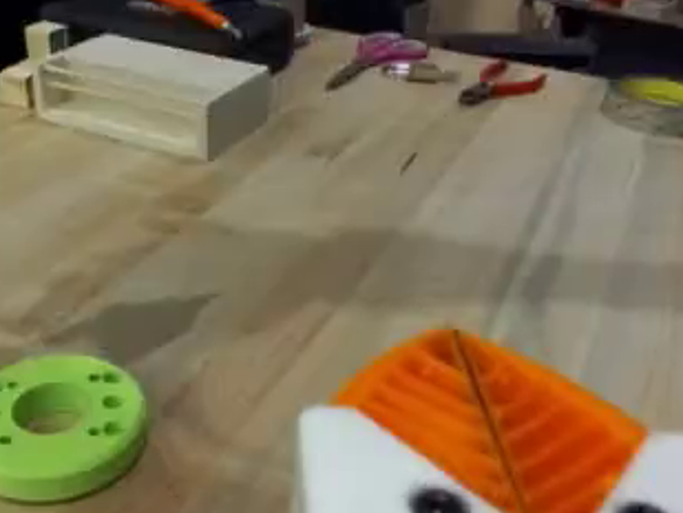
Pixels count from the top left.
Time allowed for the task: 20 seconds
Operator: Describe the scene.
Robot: A wrist or hand-held camera looks across a worktop, with an orange ribbed gripper finger and white parts at the bottom edge. A round green part sits at the left, and a pale open box-like object is near the back. Scissors, red-handled pliers and a roll with some yellow are further away.
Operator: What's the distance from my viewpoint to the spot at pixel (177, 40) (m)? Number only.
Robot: 0.785
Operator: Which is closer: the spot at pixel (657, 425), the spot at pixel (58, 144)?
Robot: spot at pixel (657, 425)
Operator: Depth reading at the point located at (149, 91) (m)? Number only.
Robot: 0.686
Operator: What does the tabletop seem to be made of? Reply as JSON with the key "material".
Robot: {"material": "wood"}
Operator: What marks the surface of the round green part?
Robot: It has a large central hole with several smaller holes around it.
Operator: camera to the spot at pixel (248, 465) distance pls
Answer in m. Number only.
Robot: 0.382
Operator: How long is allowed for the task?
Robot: 20 seconds
